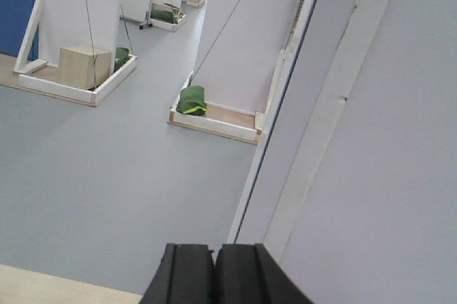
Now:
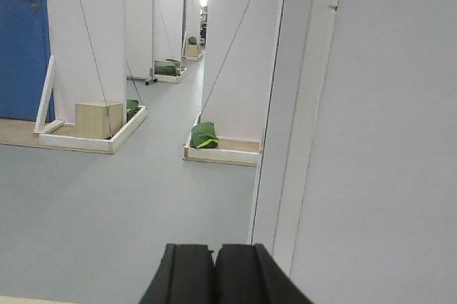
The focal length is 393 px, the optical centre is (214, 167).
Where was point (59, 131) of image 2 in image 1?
[41, 71]
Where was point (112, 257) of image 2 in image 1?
[81, 225]
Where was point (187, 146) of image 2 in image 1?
[173, 110]
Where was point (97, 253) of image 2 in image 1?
[67, 219]
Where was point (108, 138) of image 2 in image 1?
[92, 90]
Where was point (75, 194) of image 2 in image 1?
[51, 148]
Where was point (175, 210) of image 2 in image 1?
[152, 180]
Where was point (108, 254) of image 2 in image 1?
[77, 221]
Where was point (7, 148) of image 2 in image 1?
out of view
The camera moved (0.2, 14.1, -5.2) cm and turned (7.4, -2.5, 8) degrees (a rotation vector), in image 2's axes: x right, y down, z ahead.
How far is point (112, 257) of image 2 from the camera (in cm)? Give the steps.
Same point in image 1: (81, 225)
Lens distortion: small
Corrected for the turn = (81, 225) rotated by (-7.4, 2.5, -8) degrees = (109, 294)
Disparity in y = 294 - 257 = 37 px
Pixels from centre = 294 - 167 = 127 px
Depth = (focal length × move down - pixels from centre × move ahead) / disparity = (393 × 14.1 - 127 × (-5.2)) / 37 = (5541.3 - (-660.4)) / 37 = 6201.7 / 37 = 167.6 cm
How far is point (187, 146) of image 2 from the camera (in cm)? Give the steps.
Same point in image 1: (173, 110)
Lens distortion: small
Corrected for the turn = (173, 110) rotated by (-7.4, 2.5, -8) degrees = (187, 166)
Disparity in y = 166 - 146 = 20 px
Pixels from centre = 166 - 167 = -1 px
Depth = (focal length × move down - pixels from centre × move ahead) / disparity = (393 × 14.1 - (-1) × (-5.2)) / 20 = (5541.3 - 5.2) / 20 = 5536.1 / 20 = 276.8 cm
